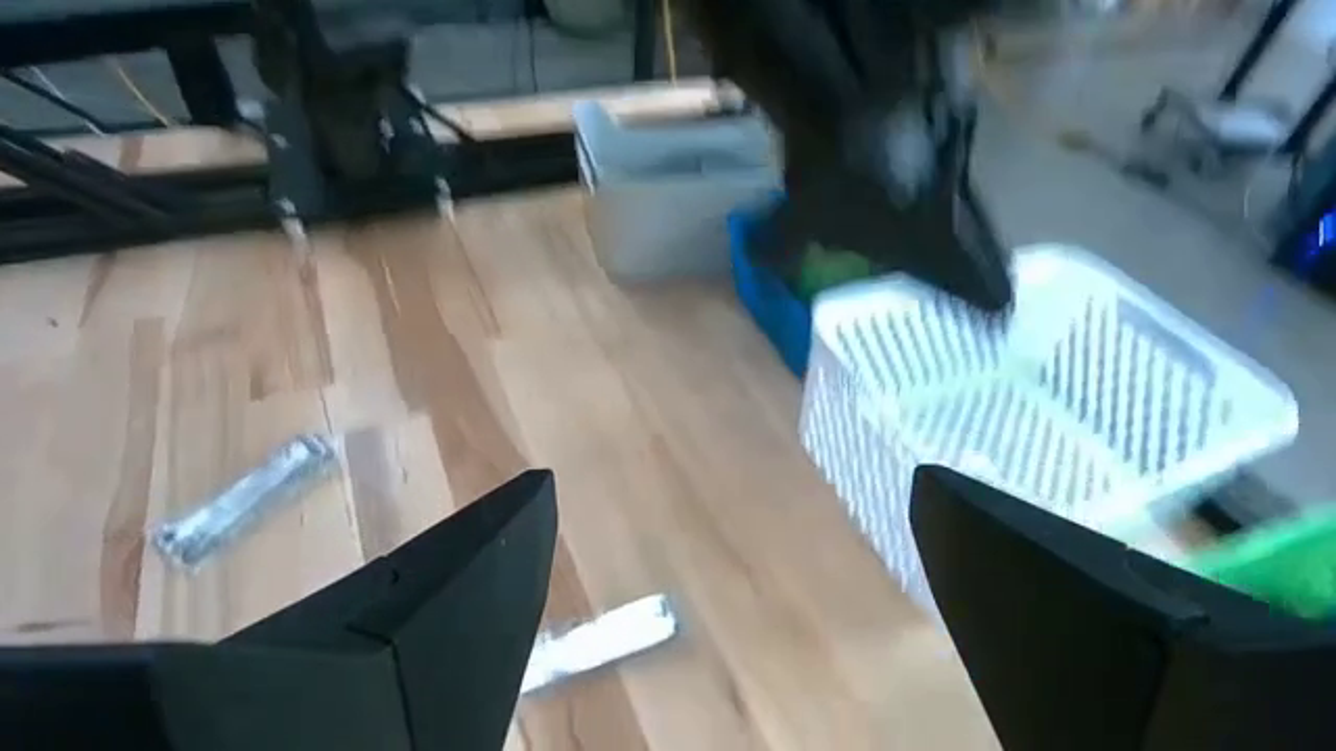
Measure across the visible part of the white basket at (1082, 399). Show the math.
Real span ≈ 20.9 cm
Edges: (825, 473), (1198, 328)
Span in the image = √((1198 - 825)² + (473 - 328)²) = 400 px
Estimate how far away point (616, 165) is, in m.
0.529
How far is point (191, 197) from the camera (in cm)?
46.9
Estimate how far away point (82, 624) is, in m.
0.275
